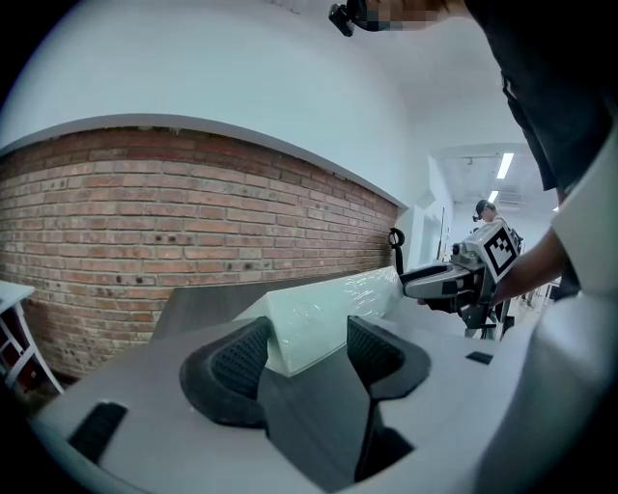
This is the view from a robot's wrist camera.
Input: What distance separates the spot at <338, 151> from the spot at <328, 163>?
[A] 9 cm [B] 4 cm
Output: A
Input: What distance separates the spot at <266, 156> from the spot at <414, 247>?
[A] 168 cm [B] 116 cm
Output: A
Input: What distance separates the spot at <391, 175> from the spot at <236, 173>?
[A] 60 cm [B] 119 cm [C] 31 cm
Output: B
Input: Depth estimate for the spot at <328, 163>, please.
[A] 73 cm [B] 142 cm
Output: A
Input: Quick one: depth of the spot at <338, 151>?
[A] 73 cm [B] 34 cm [C] 16 cm
Output: A
Input: Next: the spot at <391, 175> or the spot at <236, 173>, which is closer to the camera?
[A] the spot at <236, 173> [B] the spot at <391, 175>
Output: A
Input: Which is farther out, the spot at <297, 364> or the spot at <414, 247>?
[A] the spot at <297, 364> [B] the spot at <414, 247>
Output: B
